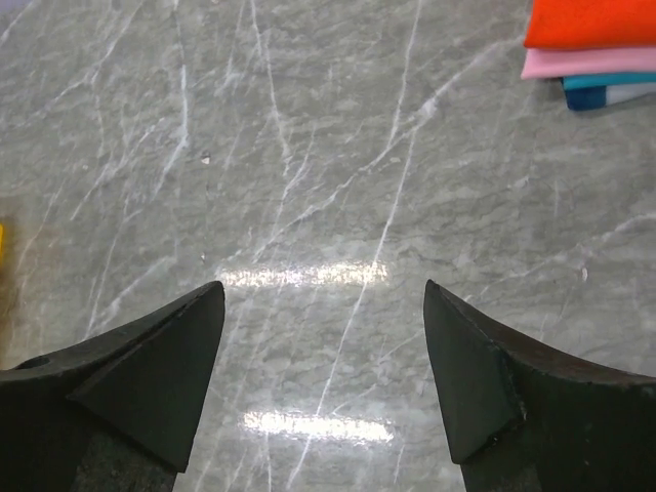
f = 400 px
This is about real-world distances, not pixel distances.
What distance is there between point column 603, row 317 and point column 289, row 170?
Roughly 28.8 cm
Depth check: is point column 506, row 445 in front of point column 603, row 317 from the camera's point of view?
Yep
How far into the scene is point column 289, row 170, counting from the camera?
Roughly 39.3 cm
